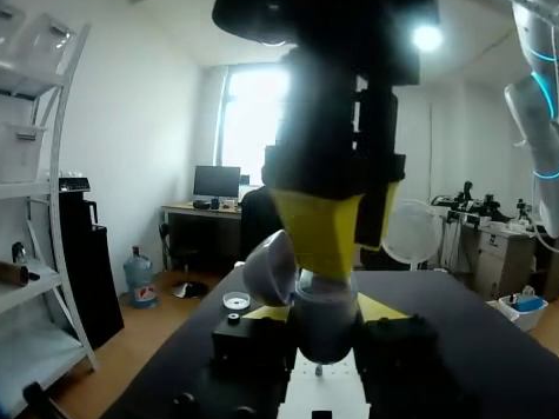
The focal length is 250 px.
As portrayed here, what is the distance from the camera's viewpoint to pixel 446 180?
98.50 inches

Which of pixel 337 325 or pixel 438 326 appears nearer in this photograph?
pixel 337 325

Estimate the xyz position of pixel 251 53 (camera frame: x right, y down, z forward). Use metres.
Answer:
(-0.408, -1.808, 2.492)

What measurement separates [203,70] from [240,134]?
3.545ft

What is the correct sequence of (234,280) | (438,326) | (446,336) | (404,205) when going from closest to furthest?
(446,336) → (438,326) → (234,280) → (404,205)

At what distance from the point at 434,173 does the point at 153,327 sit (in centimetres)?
330.5

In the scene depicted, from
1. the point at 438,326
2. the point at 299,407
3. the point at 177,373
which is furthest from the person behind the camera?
the point at 438,326

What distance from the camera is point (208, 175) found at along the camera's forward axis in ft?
8.891

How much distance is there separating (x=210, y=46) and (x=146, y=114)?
42.73 inches

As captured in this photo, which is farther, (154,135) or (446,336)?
(154,135)

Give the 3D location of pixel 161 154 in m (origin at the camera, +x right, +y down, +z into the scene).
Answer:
(-1.261, -0.552, 2.365)

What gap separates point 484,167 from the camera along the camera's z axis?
213.0cm

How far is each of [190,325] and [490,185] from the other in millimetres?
3138

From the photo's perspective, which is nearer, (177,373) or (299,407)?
(299,407)

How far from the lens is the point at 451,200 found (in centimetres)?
192.8

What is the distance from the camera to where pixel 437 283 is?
578 mm

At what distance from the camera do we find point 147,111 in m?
2.020

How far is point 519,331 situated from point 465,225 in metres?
1.913

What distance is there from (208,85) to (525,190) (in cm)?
422.6

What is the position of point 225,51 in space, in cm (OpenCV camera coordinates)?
(-71.4, -181.4, 242.7)

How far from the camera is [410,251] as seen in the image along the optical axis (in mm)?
1117

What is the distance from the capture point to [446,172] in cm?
248.7

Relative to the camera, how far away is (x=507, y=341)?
252 mm
